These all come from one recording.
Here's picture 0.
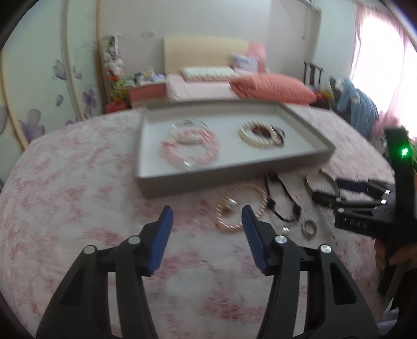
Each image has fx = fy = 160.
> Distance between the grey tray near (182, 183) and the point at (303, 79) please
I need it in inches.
About 110.4 inches
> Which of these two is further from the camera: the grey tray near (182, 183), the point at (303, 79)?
The point at (303, 79)
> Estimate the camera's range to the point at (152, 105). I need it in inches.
About 11.4 inches
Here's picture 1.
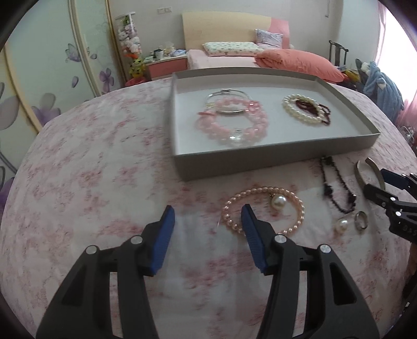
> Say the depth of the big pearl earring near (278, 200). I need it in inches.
About 4.9 inches
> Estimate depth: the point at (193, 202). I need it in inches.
About 5.2 inches
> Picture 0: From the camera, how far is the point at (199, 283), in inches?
About 4.5 inches
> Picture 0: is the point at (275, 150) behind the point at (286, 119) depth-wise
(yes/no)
No
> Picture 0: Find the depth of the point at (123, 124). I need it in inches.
About 11.8 inches
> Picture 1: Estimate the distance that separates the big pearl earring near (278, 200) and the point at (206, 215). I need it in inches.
About 2.5 inches
